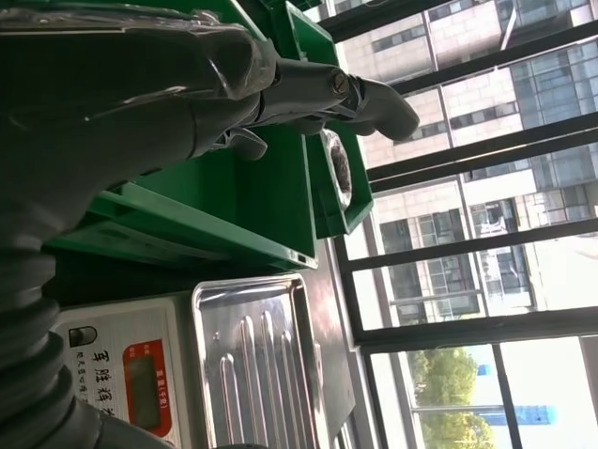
the green box at (253, 196) camera depth: 54 centimeters
the spot at pixel (537, 302) camera depth: 199 centimeters
the spot at pixel (513, 298) camera depth: 205 centimeters
the spot at pixel (192, 333) camera depth: 30 centimeters
the spot at pixel (529, 167) camera depth: 200 centimeters
the spot at pixel (584, 206) camera depth: 187 centimeters
measured distance the spot at pixel (537, 302) to the green box at (253, 196): 196 centimeters
estimated depth of the spot at pixel (548, 185): 195 centimeters
